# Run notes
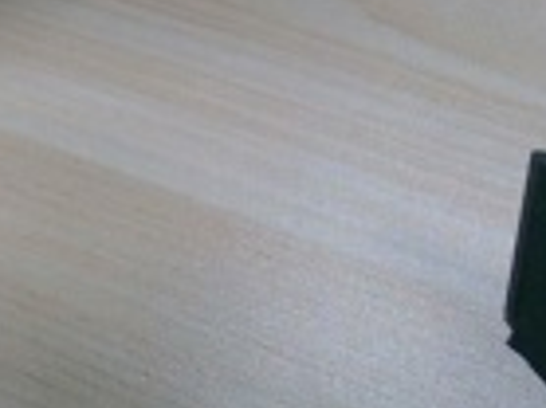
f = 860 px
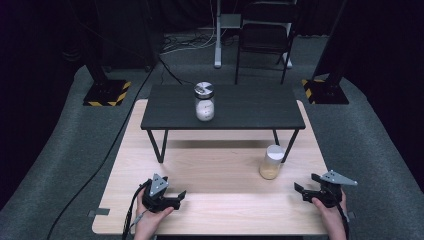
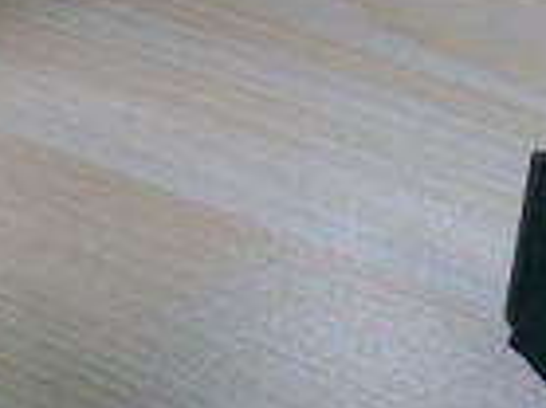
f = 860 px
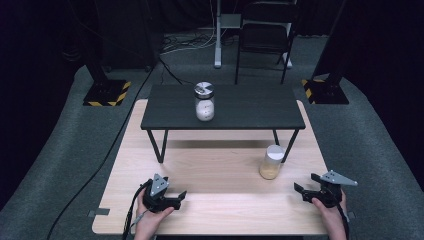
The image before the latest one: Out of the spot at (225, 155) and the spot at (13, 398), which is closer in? spot at (13, 398)
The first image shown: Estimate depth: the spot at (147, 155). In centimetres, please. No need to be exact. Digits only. 11
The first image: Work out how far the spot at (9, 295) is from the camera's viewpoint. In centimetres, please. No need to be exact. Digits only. 10
